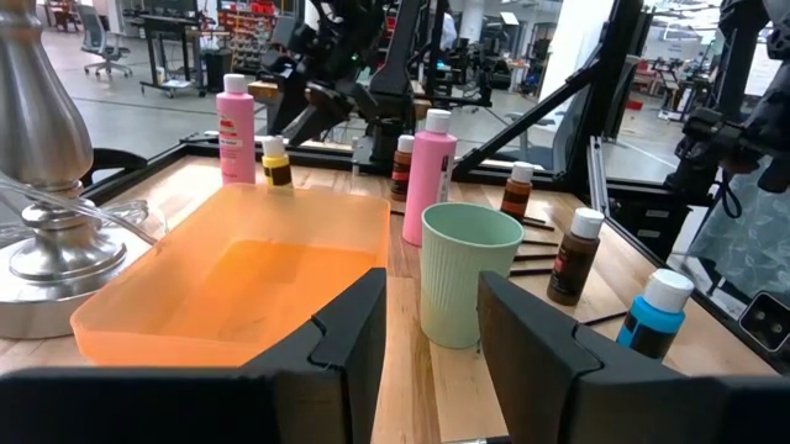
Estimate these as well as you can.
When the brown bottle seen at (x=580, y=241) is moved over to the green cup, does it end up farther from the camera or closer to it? Closer
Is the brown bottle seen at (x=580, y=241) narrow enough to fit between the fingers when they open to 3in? Yes
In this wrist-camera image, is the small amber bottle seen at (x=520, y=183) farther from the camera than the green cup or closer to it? Farther
